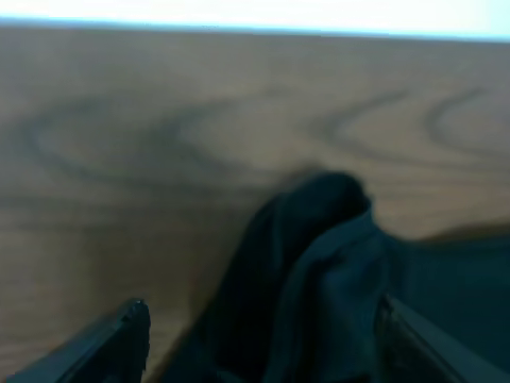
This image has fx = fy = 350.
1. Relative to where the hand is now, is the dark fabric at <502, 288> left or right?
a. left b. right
b
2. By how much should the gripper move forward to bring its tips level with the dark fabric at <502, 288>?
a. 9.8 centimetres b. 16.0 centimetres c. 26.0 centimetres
a
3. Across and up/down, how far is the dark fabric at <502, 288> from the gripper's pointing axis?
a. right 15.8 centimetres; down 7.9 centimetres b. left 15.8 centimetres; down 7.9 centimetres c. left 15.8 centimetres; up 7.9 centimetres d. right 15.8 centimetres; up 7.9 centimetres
a
